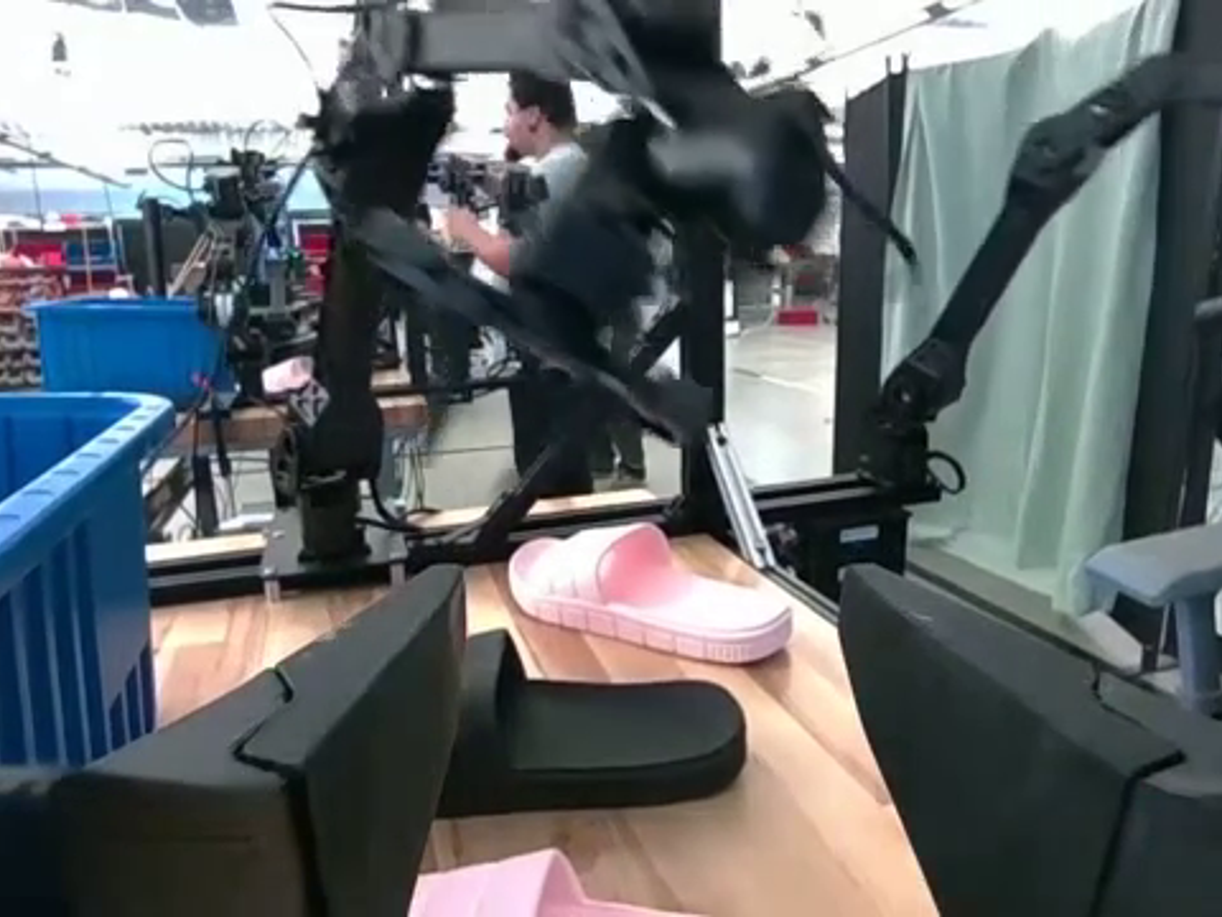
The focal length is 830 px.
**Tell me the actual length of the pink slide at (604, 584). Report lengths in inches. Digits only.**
8.7

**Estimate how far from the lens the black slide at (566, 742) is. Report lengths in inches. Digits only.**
17.2

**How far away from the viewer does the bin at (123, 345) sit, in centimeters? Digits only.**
157.0

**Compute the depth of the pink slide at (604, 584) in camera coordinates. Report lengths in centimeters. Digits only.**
59.2

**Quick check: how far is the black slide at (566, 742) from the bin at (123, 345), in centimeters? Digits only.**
149.0

